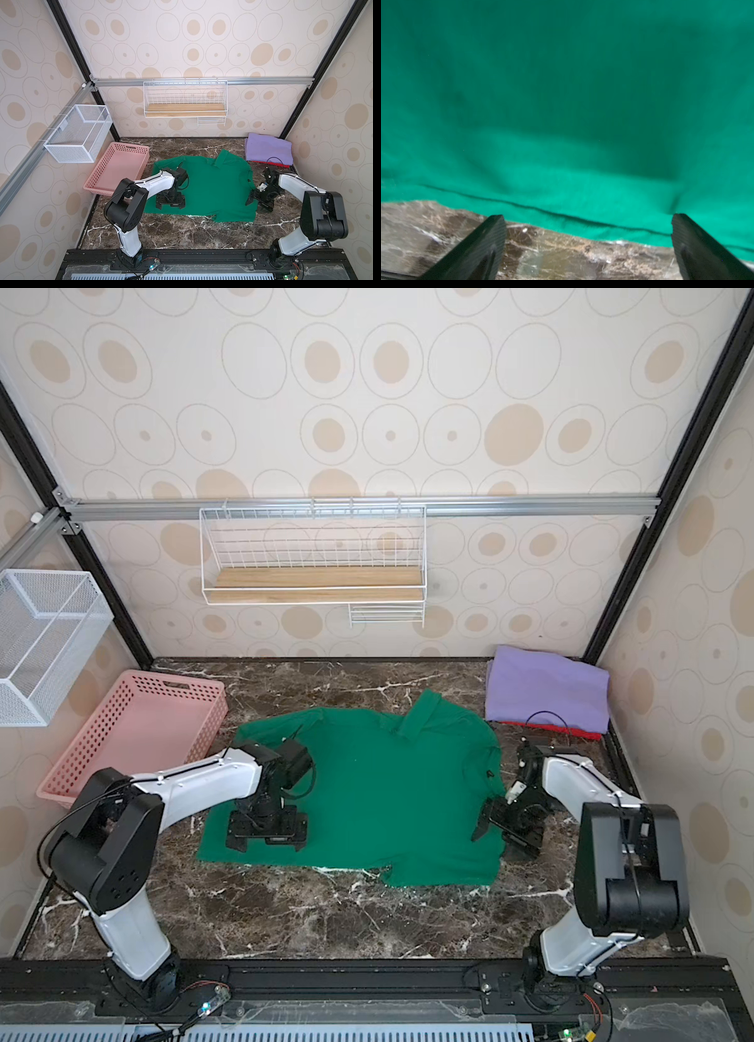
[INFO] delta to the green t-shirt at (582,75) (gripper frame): left: 0.2 centimetres; up: 7.3 centimetres; forward: 0.6 centimetres
